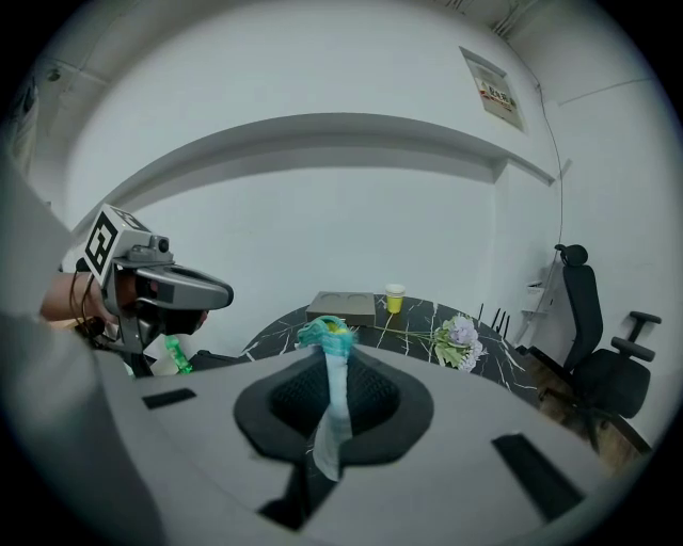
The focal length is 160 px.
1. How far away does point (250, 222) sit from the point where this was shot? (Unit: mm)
664 millimeters, roughly.
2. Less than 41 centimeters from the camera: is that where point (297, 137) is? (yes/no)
no
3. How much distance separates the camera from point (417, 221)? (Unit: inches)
Around 28.3 inches.
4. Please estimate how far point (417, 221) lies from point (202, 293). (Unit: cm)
roughly 81.2 centimeters
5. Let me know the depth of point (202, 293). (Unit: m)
I'd estimate 0.127 meters.
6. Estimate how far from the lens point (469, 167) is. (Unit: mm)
Roughly 669 millimeters.
